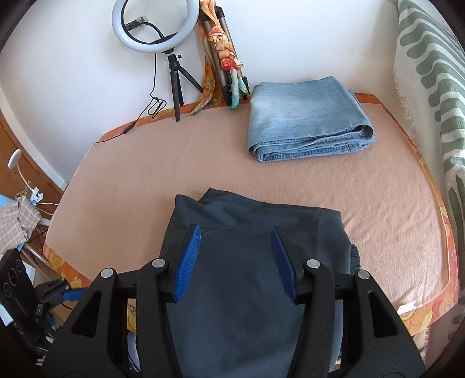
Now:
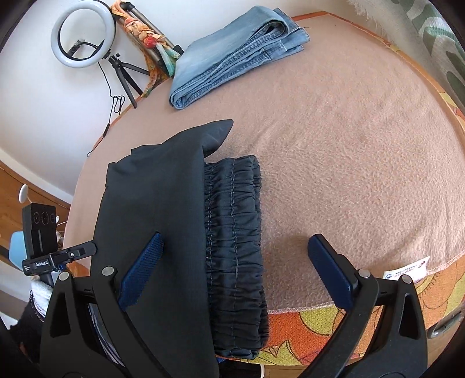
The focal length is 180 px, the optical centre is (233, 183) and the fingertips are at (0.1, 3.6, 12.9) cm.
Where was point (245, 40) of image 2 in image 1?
[339, 129]
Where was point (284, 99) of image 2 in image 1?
[358, 196]
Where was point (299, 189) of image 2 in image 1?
[366, 265]
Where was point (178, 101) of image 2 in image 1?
[264, 154]
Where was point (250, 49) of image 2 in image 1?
[340, 139]
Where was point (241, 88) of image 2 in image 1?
[325, 170]
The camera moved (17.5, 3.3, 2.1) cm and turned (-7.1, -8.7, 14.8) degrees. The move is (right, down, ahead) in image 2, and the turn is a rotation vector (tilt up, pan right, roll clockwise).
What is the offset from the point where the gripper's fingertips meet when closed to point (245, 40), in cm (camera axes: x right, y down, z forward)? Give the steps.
In image 1: (339, 129)
Lens distortion: too large to triangulate
Depth by eye ~ 20.4 cm
Right of the camera ~ 1.7 cm
Down from the camera ~ -21.2 cm
From the fingertips = (right, down, depth) - fingertips = (1.7, -21.2, 20.4) - (0.1, 3.6, 12.9) = (1.6, -24.8, 7.5) cm
Between the fingers? no
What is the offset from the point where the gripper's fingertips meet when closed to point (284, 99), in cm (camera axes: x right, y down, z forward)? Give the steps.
In image 1: (358, 196)
Lens distortion: too large to triangulate
Depth by eye ~ 18.2 cm
Right of the camera ~ 5.8 cm
Down from the camera ~ -9.6 cm
From the fingertips = (right, down, depth) - fingertips = (5.8, -9.6, 18.2) - (0.1, 3.6, 12.9) = (5.7, -13.2, 5.3) cm
Between the fingers? no
